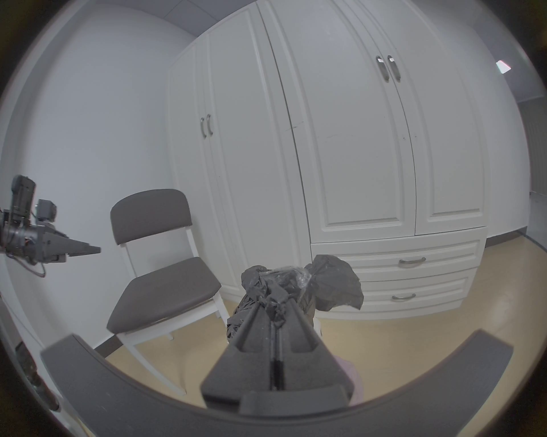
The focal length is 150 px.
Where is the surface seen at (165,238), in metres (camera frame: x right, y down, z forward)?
(-0.791, 0.147, 0.930)

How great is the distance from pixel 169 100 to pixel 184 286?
3.644 ft

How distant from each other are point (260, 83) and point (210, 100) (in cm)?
28.3

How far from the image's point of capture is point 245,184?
2.023 feet

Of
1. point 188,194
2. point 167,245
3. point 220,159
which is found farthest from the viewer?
point 167,245

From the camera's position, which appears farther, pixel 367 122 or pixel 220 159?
pixel 220 159

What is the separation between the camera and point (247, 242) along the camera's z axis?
0.699 meters

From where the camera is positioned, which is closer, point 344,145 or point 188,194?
point 344,145

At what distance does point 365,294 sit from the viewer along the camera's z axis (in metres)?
0.527

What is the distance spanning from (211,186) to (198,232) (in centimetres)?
31.7

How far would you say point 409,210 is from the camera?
15.51 inches

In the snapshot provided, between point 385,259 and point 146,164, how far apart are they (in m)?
1.473

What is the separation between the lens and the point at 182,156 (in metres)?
0.736

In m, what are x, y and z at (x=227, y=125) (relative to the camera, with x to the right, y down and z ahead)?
(-0.206, -0.416, 0.573)

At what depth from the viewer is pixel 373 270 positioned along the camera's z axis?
1.608ft

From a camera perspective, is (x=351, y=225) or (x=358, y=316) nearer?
(x=351, y=225)

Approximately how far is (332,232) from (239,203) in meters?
0.413

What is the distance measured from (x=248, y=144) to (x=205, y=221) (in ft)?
1.572

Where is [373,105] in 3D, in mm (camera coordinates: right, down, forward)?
(327, -369, 351)

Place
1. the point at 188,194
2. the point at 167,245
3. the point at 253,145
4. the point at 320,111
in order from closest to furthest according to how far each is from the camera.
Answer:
the point at 320,111
the point at 253,145
the point at 188,194
the point at 167,245

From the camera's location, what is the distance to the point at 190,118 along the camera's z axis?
643 mm

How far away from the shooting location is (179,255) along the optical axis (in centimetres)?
101.2

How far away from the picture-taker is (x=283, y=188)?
55.7 centimetres
